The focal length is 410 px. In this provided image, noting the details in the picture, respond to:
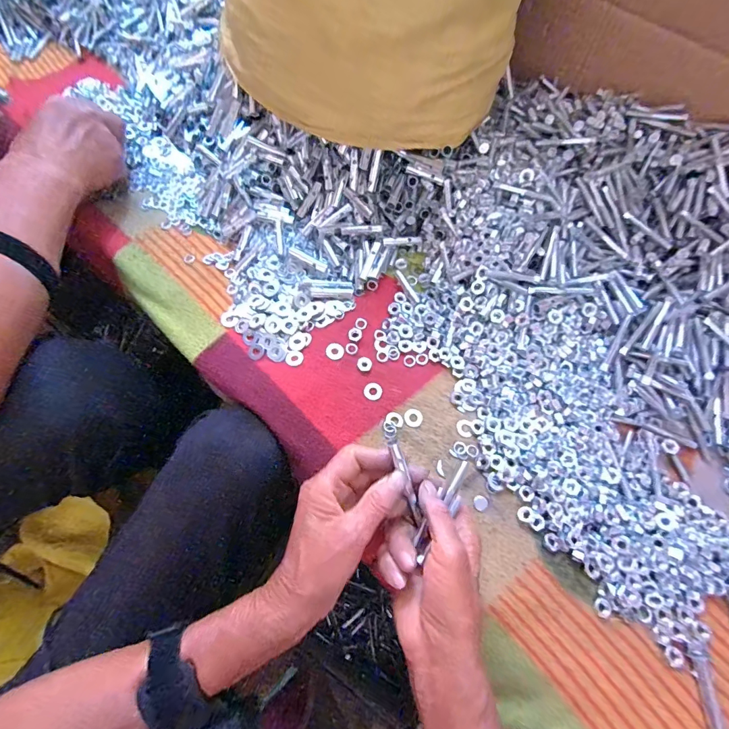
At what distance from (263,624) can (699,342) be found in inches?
17.15

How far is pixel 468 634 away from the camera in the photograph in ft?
0.837

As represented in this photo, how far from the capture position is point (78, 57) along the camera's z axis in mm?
598

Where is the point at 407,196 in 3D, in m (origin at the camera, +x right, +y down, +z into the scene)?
(0.046, -0.180, 0.434)

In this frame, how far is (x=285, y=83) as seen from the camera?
389mm

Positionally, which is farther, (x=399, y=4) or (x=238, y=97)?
(x=238, y=97)

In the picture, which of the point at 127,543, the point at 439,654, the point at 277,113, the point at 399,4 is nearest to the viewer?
the point at 439,654

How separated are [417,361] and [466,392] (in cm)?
5.6

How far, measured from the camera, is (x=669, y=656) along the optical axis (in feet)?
1.030

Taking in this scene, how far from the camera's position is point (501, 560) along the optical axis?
34.1 centimetres

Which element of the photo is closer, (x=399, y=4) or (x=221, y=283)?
(x=399, y=4)

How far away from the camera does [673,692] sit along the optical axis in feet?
1.003

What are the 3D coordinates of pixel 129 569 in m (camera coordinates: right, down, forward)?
(-0.204, 0.177, 0.352)

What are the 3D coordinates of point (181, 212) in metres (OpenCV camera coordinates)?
(-0.217, -0.181, 0.484)

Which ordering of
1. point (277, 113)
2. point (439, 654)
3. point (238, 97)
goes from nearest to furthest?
point (439, 654) < point (277, 113) < point (238, 97)

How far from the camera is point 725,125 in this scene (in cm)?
39.7

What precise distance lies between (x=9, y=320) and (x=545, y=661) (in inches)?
19.99

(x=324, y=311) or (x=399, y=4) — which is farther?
(x=324, y=311)

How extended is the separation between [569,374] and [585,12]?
1.303 ft

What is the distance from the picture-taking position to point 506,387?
38.4 centimetres

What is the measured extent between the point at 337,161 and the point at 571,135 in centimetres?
24.7

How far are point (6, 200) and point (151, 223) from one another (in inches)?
5.32

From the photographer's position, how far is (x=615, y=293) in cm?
39.6
